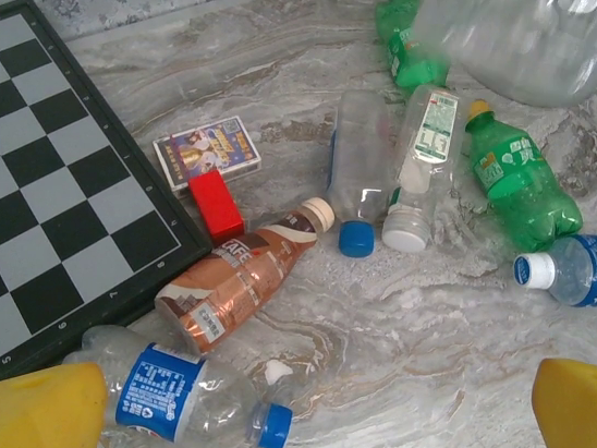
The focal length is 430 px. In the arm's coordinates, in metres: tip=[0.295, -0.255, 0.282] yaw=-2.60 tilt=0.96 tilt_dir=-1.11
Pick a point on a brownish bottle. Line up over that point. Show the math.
Brownish bottle: at (215, 295)
Where the gripper would land: (282, 437)
Gap right in the image ≈ -0.051 m
Gap up in the image ≈ 0.090 m
Image right, in the arm's axes = (cos(yaw), sin(yaw)) = (cos(-2.60), sin(-2.60)) = (-0.857, -0.516)
Image up, in the arm's axes = (-sin(yaw), cos(yaw)) = (0.516, -0.857)
Move = gap right × image right + gap up × image up = -0.051 × (-0.857, -0.516) + 0.090 × (0.516, -0.857) = (0.090, -0.051) m
Goal = tip + move = (0.295, -0.255) + (0.090, -0.051) = (0.385, -0.306) m
Distance to move = √(0.090² + (-0.051)²) = 0.103 m
Lined up before moving (within 0.02 m)? 0.103 ≥ 0.02, so no
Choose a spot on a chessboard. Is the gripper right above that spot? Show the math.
Chessboard: at (72, 230)
Where the gripper would land: (282, 437)
Gap right in the image ≈ -0.171 m
Gap up in the image ≈ 0.146 m
Image right, in the arm's axes = (cos(yaw), sin(yaw)) = (cos(-2.60), sin(-2.60)) = (-0.857, -0.516)
Image up, in the arm's axes = (-sin(yaw), cos(yaw)) = (0.516, -0.857)
Move = gap right × image right + gap up × image up = -0.171 × (-0.857, -0.516) + 0.146 × (0.516, -0.857) = (0.222, -0.037) m
Goal = tip + move = (0.295, -0.255) + (0.222, -0.037) = (0.517, -0.292) m
Distance to move = √(0.222² + (-0.037)²) = 0.225 m
Lined up (within 0.02 m)? 0.225 ≥ 0.02, so no
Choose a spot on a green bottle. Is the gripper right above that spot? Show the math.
Green bottle: at (537, 213)
Where the gripper would land: (282, 437)
Gap right in the image ≈ 0.221 m
Gap up in the image ≈ 0.179 m
Image right, in the arm's axes = (cos(yaw), sin(yaw)) = (cos(-2.60), sin(-2.60)) = (-0.857, -0.516)
Image up, in the arm's axes = (-sin(yaw), cos(yaw)) = (0.516, -0.857)
Move = gap right × image right + gap up × image up = 0.221 × (-0.857, -0.516) + 0.179 × (0.516, -0.857) = (-0.097, -0.267) m
Goal = tip + move = (0.295, -0.255) + (-0.097, -0.267) = (0.198, -0.522) m
Distance to move = √((-0.097)² + (-0.267)²) = 0.284 m
Lined up (within 0.02 m)? 0.284 ≥ 0.02, so no
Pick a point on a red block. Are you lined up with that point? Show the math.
Red block: at (220, 213)
Where the gripper would land: (282, 437)
Gap right in the image ≈ -0.059 m
Gap up in the image ≈ 0.174 m
Image right, in the arm's axes = (cos(yaw), sin(yaw)) = (cos(-2.60), sin(-2.60)) = (-0.857, -0.516)
Image up, in the arm's axes = (-sin(yaw), cos(yaw)) = (0.516, -0.857)
Move = gap right × image right + gap up × image up = -0.059 × (-0.857, -0.516) + 0.174 × (0.516, -0.857) = (0.140, -0.119) m
Goal = tip + move = (0.295, -0.255) + (0.140, -0.119) = (0.435, -0.374) m
Distance to move = √(0.140² + (-0.119)²) = 0.184 m
Lined up (within 0.02 m)? 0.184 ≥ 0.02, so no
